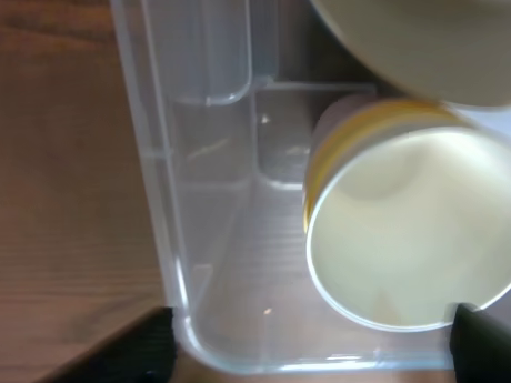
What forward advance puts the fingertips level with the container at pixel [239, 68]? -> About 159 millimetres, forward only.
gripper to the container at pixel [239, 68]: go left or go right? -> Going by the photo, left.
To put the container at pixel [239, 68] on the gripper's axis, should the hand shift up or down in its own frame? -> It's up in the gripper's frame.
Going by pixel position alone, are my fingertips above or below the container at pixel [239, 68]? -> The fingertips appear below the container at pixel [239, 68] in the camera image.
